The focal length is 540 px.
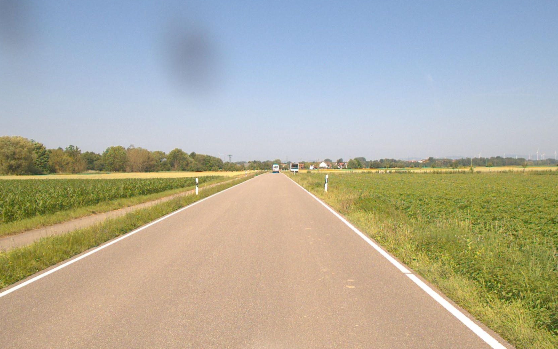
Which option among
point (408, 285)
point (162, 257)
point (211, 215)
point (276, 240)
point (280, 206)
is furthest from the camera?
point (280, 206)

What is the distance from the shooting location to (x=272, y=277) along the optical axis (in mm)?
7511

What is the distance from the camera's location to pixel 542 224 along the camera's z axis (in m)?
12.8

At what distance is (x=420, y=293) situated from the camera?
6651 millimetres

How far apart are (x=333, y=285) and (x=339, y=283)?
0.17 meters

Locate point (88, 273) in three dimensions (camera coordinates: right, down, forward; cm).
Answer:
(-290, 143, 827)

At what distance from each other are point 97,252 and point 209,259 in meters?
2.77

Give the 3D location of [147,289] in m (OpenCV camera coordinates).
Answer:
(-1.70, 1.40, 6.99)

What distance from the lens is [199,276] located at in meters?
7.62

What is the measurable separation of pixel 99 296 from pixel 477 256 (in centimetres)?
514

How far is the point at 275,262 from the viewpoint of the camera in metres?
8.52

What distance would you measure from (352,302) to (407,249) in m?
3.35

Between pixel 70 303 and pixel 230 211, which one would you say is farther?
pixel 230 211

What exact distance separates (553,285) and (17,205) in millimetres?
19938

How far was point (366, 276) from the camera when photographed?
25.0 feet

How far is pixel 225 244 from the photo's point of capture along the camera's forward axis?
1062 cm

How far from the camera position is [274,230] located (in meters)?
12.8

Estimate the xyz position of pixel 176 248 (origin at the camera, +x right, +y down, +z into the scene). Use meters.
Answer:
(-1.97, 1.36, 10.40)

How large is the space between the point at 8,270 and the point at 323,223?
814cm

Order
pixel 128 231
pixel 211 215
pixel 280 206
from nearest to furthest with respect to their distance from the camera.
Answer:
pixel 128 231 < pixel 211 215 < pixel 280 206

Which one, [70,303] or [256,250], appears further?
[256,250]

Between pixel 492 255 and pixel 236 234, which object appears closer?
pixel 492 255

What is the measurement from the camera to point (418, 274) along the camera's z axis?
777 centimetres
